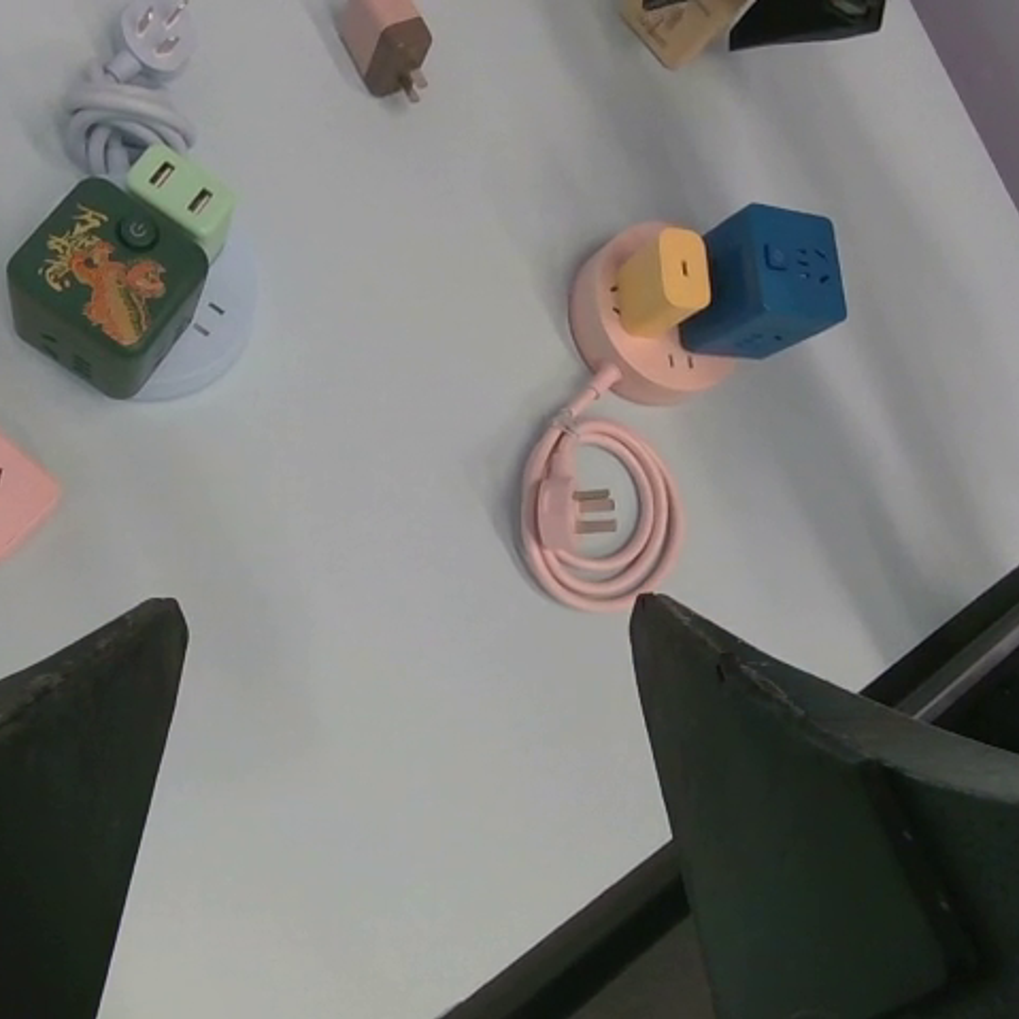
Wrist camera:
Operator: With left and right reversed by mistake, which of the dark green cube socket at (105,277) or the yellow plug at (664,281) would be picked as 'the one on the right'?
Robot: the dark green cube socket
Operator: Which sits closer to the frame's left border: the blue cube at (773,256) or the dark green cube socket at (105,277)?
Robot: the dark green cube socket
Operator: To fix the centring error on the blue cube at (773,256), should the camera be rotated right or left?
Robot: right
